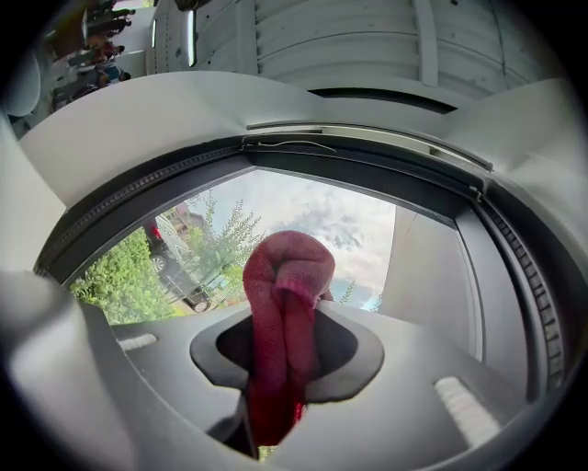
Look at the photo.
[INFO] point (262, 342) range from camera: 65 mm
[INFO] camera depth of point (322, 287): 75 mm
[INFO] depth to point (333, 322): 63 mm
[INFO] camera-to-point (384, 153) distance: 228 mm
